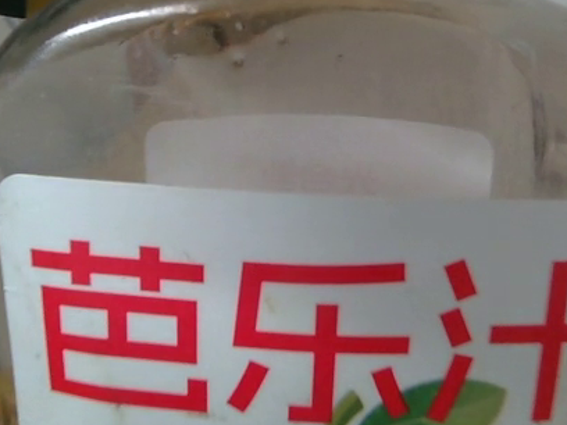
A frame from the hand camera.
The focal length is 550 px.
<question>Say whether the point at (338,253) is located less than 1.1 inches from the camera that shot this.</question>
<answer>No.</answer>
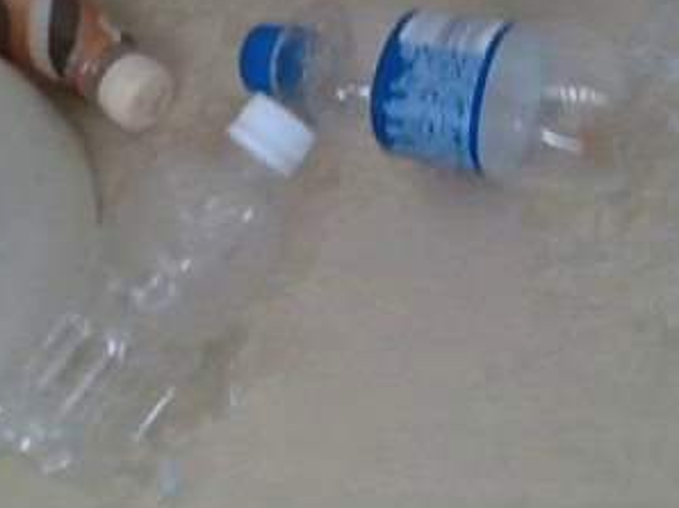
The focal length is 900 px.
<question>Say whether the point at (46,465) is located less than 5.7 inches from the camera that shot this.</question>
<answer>No.</answer>
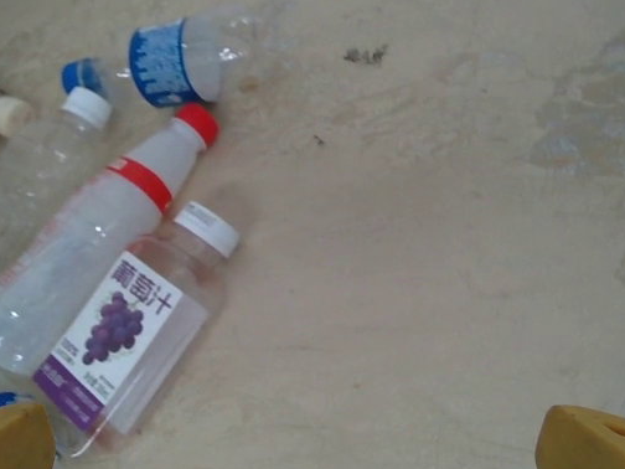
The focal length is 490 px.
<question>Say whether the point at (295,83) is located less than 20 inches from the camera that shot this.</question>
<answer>Yes.</answer>
